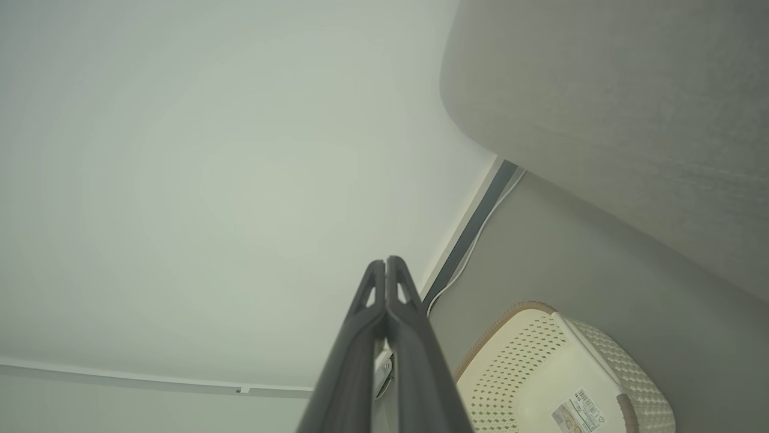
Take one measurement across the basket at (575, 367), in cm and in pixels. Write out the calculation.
True size ≈ 26.3 cm
Opposite edges: (458, 367), (639, 367)
Size in pixels = 639 − 458 = 181 px
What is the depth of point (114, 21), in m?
0.445
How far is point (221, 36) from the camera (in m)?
0.492
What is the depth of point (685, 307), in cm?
37.7
